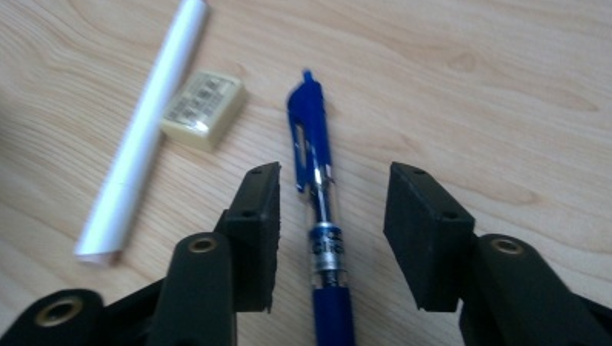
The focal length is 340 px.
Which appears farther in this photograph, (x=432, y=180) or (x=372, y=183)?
(x=372, y=183)

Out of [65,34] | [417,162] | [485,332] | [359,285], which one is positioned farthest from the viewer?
[65,34]

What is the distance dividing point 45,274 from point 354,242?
0.108m

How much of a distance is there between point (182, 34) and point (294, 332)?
14.2cm

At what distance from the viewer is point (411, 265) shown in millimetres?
81

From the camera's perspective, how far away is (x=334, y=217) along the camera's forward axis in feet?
0.372

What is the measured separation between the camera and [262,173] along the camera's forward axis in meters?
0.092

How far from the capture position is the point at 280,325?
10.4 centimetres

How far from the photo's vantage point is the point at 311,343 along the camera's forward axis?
0.101 metres

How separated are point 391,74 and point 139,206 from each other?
124 millimetres

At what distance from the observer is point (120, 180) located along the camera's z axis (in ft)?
0.391

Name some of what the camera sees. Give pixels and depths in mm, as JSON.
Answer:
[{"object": "blue pen", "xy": [320, 216], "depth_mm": 114}, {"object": "small pale eraser", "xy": [203, 109], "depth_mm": 133}]

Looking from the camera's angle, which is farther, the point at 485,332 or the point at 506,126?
the point at 506,126

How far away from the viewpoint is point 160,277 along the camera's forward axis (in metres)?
0.112

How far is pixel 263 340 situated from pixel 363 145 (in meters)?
0.081

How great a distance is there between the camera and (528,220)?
0.120 m

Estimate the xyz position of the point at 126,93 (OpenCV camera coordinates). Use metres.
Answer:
(-0.084, -0.038, 0.156)

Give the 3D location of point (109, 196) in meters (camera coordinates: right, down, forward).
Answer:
(-0.069, 0.008, 0.116)
